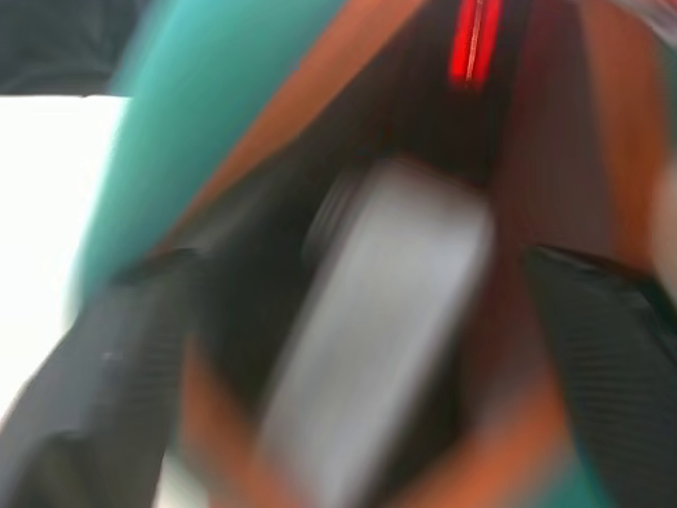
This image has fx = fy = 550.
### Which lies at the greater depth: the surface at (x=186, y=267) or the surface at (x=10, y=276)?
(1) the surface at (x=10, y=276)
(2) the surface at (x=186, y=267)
(1) the surface at (x=10, y=276)

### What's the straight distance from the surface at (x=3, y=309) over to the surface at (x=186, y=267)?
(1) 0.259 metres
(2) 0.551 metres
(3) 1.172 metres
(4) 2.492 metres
(1) 0.259 metres

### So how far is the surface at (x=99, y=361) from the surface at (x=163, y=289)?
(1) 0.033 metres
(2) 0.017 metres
(2) 0.017 metres

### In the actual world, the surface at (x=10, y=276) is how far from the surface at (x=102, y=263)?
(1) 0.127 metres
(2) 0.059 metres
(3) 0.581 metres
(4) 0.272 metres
(4) 0.272 metres

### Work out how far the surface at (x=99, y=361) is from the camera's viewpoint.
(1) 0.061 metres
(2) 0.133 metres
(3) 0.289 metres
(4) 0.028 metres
(1) 0.061 metres

